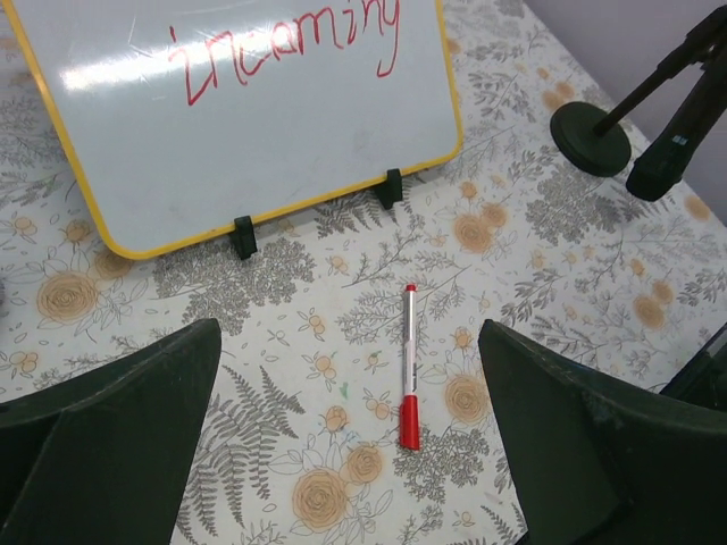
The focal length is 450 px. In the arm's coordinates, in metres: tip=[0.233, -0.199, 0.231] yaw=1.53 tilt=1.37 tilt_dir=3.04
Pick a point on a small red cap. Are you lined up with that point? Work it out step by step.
Small red cap: pixel (410, 408)
Spot straight below the gripper: (267, 429)
Offset right in the image ≈ 0.110 m
Offset up in the image ≈ 0.021 m
Image right, in the arm's axes = (cos(yaw), sin(yaw)) = (cos(1.53), sin(1.53)) = (0.041, 0.999)
Image up, in the arm's axes = (-sin(yaw), cos(yaw)) = (-0.999, 0.041)
Move = offset right * image right + offset up * image up = 0.110 * (0.041, 0.999) + 0.021 * (-0.999, 0.041) = (-0.016, 0.111) m
Target = tip + move = (0.233, -0.199) + (-0.016, 0.111) = (0.217, -0.088) m
Distance to move = sqrt((-0.016)^2 + 0.111^2) = 0.112 m
Lined up (within 0.02 m)? 0.112 >= 0.02, so no
